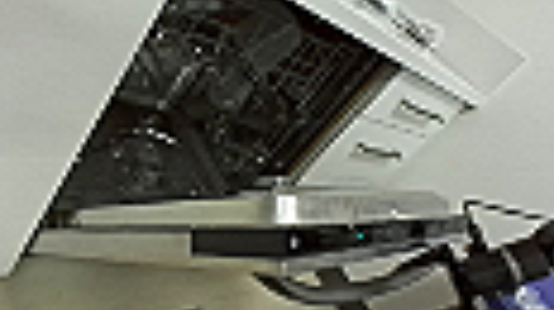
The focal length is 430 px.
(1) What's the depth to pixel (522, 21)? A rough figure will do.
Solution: Seen from the camera, pixel (522, 21) lies at a depth of 134 centimetres.
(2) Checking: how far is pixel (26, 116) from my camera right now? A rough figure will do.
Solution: Looking through the camera, pixel (26, 116) is about 64 centimetres away.
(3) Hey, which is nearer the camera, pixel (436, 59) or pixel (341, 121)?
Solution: Pixel (436, 59) and pixel (341, 121) differ in depth, and the closer of them is pixel (341, 121).
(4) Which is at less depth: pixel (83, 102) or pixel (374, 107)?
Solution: Comparing how far pixel (83, 102) and pixel (374, 107) are from the camera, the nearer is pixel (83, 102).
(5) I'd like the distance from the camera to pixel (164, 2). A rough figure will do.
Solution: The z-distance from the camera to pixel (164, 2) is 63 centimetres.
